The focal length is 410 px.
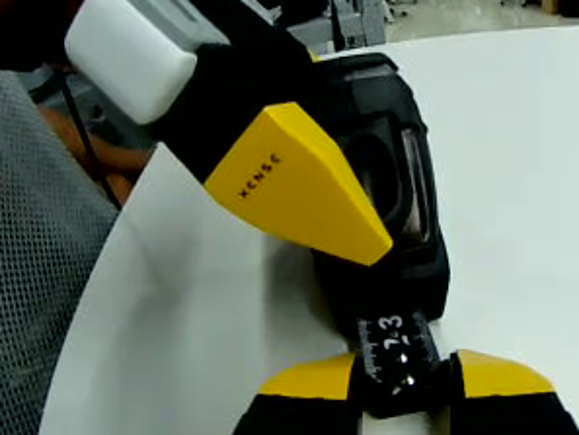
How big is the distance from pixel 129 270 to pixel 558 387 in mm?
201

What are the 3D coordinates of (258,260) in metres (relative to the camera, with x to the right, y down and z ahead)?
(-0.015, 0.020, 0.196)

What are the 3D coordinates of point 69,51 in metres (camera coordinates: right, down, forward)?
(-0.053, -0.034, 0.079)

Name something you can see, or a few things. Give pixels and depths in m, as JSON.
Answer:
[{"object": "blade", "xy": [398, 352], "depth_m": 0.121}, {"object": "tape measure", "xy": [398, 168], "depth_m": 0.124}]

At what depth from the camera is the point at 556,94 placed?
0.865ft

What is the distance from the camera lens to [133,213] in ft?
0.849

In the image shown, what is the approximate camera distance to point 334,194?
10.0cm

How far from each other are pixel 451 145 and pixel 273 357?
169 millimetres

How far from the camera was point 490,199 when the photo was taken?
0.187 metres

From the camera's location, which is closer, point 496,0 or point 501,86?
point 501,86

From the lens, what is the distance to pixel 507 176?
0.647ft

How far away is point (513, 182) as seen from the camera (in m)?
0.193

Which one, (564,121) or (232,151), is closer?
(232,151)

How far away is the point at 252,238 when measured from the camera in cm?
21.0

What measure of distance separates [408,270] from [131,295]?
13.7 cm

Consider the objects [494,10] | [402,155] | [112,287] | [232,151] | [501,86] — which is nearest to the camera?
[232,151]

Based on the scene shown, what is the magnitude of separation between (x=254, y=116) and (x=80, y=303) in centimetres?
16.4

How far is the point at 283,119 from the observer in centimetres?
9.5
